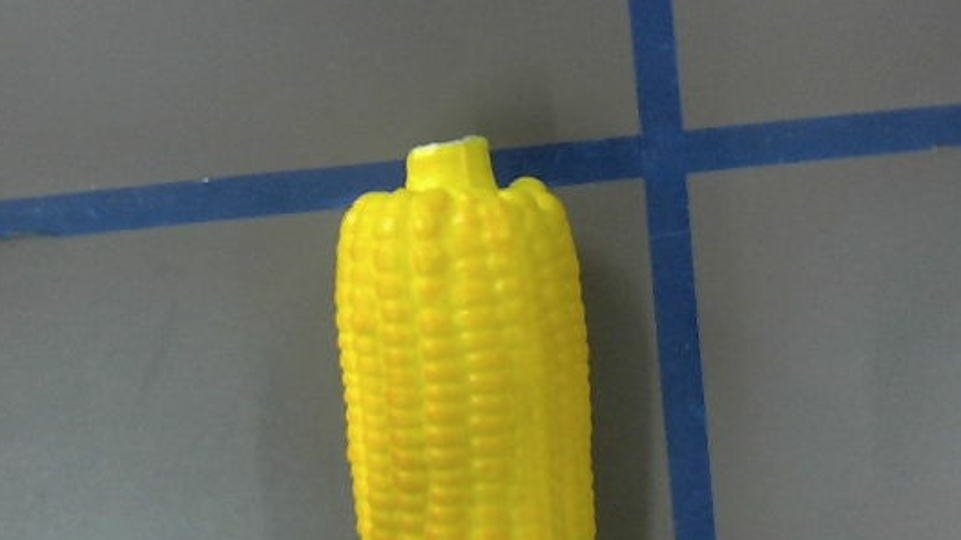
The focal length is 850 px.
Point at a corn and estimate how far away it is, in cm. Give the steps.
Location: (460, 311)
Edge pixels: (351, 466), (589, 446)
Apparent size = √((589 − 351)² + (466 − 446)²) = 239 px
Physical size ≈ 4.9 cm
Distance from the camera = focal length × physical size / apparent size = 850 × 4.9 / 239 = 17.4 cm
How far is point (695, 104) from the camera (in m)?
0.20
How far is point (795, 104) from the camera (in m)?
0.20
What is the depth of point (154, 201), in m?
0.20
